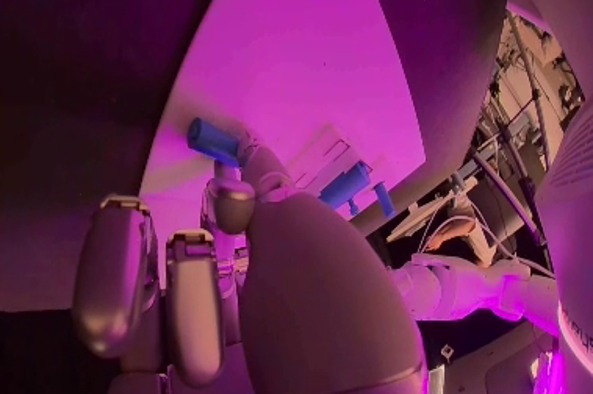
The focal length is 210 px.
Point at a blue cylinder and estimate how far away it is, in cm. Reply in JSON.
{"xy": [205, 138], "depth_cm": 10.5}
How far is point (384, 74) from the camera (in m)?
0.125
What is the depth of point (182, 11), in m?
0.065
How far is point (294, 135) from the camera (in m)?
0.146
